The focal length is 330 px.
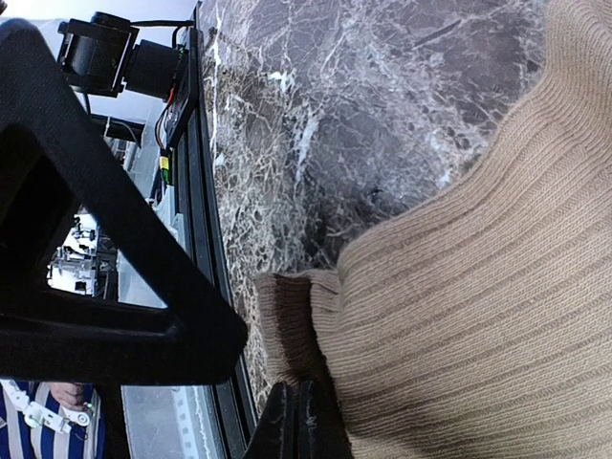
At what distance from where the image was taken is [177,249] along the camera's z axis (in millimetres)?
61

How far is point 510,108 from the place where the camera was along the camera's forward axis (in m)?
0.06

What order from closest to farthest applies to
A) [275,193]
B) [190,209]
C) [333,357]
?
[333,357] < [275,193] < [190,209]

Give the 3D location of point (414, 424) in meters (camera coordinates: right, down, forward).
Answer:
(0.029, 0.047, 0.067)

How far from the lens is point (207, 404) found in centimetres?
17.3

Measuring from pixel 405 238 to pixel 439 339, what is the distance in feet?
0.08

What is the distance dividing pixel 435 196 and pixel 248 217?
10.2cm

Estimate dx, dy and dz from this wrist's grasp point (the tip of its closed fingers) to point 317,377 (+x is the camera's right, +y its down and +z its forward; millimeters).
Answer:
(6, -9, -5)

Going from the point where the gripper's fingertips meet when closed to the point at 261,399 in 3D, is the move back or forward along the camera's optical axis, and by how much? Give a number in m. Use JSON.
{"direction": "forward", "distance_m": 0.036}

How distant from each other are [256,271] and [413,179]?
0.09 meters

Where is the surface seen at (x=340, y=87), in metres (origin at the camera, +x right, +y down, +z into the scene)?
(0.016, -0.053, 0.113)

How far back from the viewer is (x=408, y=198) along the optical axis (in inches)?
3.31

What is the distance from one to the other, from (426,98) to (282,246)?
7.7cm

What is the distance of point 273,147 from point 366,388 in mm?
110

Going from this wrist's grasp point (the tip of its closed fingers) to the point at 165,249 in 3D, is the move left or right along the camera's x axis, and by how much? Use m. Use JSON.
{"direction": "left", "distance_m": 0.026}

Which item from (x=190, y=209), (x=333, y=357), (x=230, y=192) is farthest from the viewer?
(x=190, y=209)

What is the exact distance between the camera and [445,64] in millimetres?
77

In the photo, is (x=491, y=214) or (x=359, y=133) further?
(x=359, y=133)

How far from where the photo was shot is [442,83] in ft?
0.25

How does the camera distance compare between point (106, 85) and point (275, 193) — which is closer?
point (275, 193)

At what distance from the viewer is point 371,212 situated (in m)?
0.09

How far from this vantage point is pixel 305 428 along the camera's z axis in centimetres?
6.9

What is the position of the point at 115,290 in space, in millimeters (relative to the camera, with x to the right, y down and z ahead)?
(-393, 129, 625)

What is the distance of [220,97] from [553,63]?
21.7 centimetres

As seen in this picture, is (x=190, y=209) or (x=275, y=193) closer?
(x=275, y=193)

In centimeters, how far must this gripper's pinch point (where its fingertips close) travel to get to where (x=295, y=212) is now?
6.7

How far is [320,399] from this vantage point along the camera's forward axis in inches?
3.11
